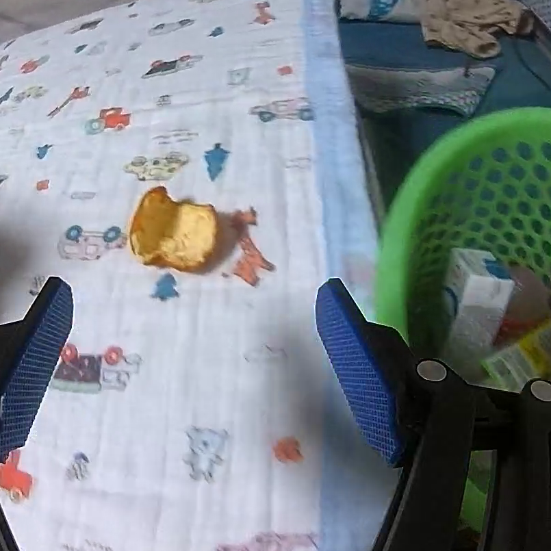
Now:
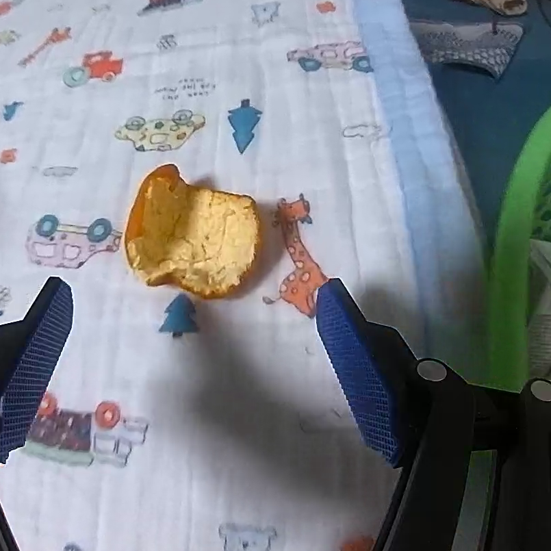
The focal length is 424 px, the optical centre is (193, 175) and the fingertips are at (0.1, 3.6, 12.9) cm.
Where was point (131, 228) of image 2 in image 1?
[133, 229]
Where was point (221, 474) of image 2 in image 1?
[189, 393]
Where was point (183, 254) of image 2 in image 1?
[169, 246]
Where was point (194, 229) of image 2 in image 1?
[177, 230]
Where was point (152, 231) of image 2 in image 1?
[147, 230]
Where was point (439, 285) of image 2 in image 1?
[344, 263]
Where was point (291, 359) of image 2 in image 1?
[239, 313]
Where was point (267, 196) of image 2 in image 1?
[228, 208]
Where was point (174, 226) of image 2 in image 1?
[163, 228]
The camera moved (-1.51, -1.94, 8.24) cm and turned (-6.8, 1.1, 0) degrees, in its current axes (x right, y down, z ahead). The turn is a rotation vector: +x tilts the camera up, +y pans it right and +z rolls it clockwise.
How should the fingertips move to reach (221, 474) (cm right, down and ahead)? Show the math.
In image 1: (189, 393)
Lens distortion: too large to triangulate
Estimated depth ≈ 11.9 cm
Right of the camera ≈ 1.0 cm
Down from the camera ≈ 10.3 cm
Offset = (right, down, depth) - fingertips = (1.0, 10.3, 11.9) - (0.1, 3.6, 12.9) = (0.9, 6.7, -1.0) cm
Between the fingers? no
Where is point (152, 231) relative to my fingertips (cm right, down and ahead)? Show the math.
In image 1: (147, 230)
Lens distortion: small
Without the rotation = (147, 230) rotated by (6.8, -1.1, 0) degrees = (139, 179)
Shift in y = 179 - 231 = -52 px
Pixels from centre = 179 - 175 = 4 px
Depth = (focal length · move down - pixels from centre · move ahead) / shift = (424 · (-1.94) - 4 · 8.24) / (-52) = (-822.56 - 32.96) / (-52) = -855.52 / (-52) = 16.5 cm
Right of the camera = (x - centre x) · depth / focal length = (152 - 193) · 16.5 / 424 = -1.6 cm
Down from the camera = (y - centre y) · depth / focal length = (231 - 175) · 16.5 / 424 = 2.2 cm
Offset = (right, down, depth) - fingertips = (-1.6, 2.2, 16.5) - (0.1, 3.6, 12.9) = (-1.7, -1.4, 3.6) cm
Between the fingers? no
